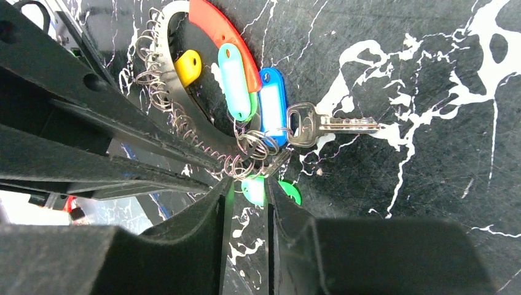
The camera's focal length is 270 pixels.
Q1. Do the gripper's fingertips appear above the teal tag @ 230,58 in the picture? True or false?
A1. False.

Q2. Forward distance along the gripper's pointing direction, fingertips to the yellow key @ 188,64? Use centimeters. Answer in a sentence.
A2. Measured along the approach axis, the fingertips are short of the yellow key @ 188,64 by 10.3 cm.

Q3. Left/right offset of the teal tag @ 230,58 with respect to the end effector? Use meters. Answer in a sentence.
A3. Compared with the fingertips, the teal tag @ 230,58 sits off to the side by 0.010 m to the left.

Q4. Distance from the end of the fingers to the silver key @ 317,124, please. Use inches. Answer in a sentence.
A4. From the fingertips, the distance to the silver key @ 317,124 comes to 2.0 in.

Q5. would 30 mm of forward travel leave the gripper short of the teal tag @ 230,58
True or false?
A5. True.

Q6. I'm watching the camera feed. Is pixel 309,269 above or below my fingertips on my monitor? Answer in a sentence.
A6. In the picture, pixel 309,269 is below the fingertips.

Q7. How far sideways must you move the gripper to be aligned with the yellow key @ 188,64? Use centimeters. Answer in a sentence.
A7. The arm's lateral step to align the jaws with the yellow key @ 188,64 is 4.7 cm to the left.

